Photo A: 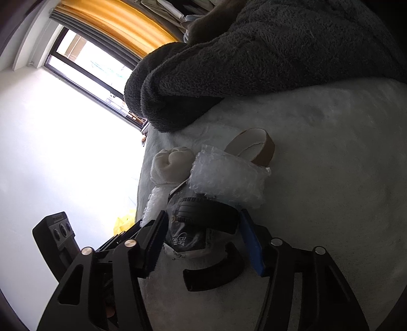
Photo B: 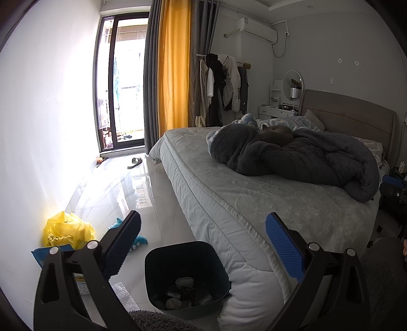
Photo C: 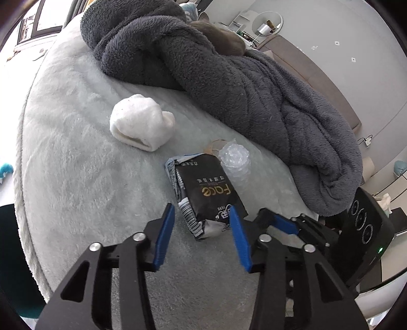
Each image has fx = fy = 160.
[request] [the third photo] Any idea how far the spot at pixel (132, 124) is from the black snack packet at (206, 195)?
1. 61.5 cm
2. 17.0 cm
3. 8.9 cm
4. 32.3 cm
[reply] 3
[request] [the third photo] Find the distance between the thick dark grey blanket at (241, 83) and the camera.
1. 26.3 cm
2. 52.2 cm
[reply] 1
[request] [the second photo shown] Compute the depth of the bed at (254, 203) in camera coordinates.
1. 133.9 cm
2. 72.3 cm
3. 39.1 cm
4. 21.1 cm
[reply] 3
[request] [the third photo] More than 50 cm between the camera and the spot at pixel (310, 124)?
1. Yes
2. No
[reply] 2
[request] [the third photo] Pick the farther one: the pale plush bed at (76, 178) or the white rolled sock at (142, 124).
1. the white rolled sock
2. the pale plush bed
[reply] 1
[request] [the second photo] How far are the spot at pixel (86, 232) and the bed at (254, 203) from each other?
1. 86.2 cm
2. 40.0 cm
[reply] 1
